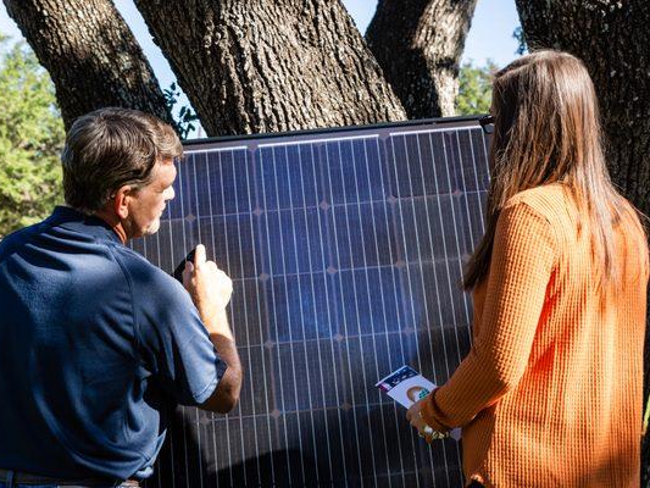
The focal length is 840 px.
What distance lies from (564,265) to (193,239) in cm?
159

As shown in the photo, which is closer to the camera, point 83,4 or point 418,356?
point 418,356

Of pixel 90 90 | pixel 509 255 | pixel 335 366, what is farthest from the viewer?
pixel 90 90

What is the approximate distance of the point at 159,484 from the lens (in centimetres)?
321

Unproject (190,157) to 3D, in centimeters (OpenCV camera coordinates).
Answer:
(-55, -35, 345)

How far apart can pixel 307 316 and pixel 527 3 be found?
2.39m

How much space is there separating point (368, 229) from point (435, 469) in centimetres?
97

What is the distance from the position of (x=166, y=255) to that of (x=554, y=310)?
1623 mm

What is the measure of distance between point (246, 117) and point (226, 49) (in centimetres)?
38

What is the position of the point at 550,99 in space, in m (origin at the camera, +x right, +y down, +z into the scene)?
(0.65, -0.42, 2.42)

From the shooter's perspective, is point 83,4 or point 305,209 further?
point 83,4

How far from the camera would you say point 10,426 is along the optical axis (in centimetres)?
248

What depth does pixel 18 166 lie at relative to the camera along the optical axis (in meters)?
35.2

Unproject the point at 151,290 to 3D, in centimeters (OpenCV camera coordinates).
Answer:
(-51, 14, 248)

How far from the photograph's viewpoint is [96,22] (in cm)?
521

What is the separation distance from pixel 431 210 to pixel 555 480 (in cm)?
130

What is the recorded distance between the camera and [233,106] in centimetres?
452

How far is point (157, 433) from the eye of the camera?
105 inches

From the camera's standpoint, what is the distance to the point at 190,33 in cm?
460

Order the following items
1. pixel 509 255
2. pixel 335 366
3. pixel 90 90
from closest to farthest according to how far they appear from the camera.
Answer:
1. pixel 509 255
2. pixel 335 366
3. pixel 90 90

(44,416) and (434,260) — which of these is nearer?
(44,416)

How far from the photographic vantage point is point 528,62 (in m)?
2.47

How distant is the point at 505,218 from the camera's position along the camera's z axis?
7.55 ft
